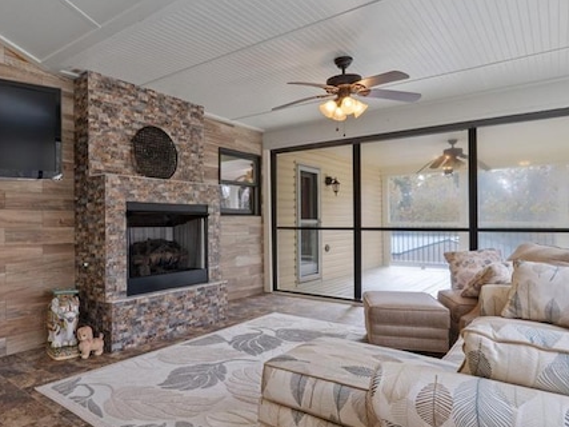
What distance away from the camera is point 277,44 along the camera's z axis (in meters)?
3.30

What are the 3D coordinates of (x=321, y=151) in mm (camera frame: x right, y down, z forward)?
(514, -917, 5983)

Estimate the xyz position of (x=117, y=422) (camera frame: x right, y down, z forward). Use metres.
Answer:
(-0.95, 1.19, 2.10)

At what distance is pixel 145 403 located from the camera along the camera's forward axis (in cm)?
233

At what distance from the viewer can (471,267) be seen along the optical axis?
3.88 metres

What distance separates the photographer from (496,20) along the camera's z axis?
3141 millimetres

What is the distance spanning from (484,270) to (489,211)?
5.31ft

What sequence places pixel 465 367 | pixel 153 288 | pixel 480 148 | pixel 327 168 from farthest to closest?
pixel 327 168 > pixel 480 148 > pixel 153 288 > pixel 465 367

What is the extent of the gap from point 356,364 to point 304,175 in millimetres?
4506

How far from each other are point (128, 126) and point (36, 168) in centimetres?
110

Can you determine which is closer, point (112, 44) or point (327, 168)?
point (112, 44)

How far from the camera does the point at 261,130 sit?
241 inches

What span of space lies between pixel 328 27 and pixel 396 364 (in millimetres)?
2561

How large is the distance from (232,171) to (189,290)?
2.16 m

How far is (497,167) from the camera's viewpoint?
15.9ft

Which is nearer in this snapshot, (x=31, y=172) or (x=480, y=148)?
(x=31, y=172)

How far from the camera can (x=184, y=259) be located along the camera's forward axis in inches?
175

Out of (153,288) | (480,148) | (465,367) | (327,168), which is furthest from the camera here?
(327,168)

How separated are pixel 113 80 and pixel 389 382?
364 cm

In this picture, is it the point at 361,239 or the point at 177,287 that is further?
the point at 361,239

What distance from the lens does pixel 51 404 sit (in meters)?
2.24

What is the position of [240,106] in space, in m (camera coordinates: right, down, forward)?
(-0.57, -1.34, 4.90)

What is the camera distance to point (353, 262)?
5613mm
